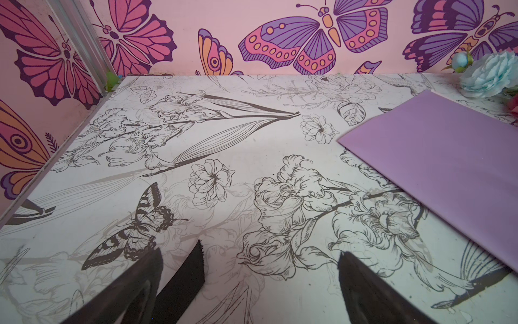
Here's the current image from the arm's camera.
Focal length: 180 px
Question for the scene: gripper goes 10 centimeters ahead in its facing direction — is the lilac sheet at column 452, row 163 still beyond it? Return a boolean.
True
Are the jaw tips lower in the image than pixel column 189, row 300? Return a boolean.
False
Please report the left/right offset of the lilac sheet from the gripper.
26.6 centimeters to the right
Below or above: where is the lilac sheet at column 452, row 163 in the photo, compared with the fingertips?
Above
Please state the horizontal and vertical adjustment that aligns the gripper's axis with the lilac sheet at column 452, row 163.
26.6 centimeters to the right, then 2.4 centimeters down
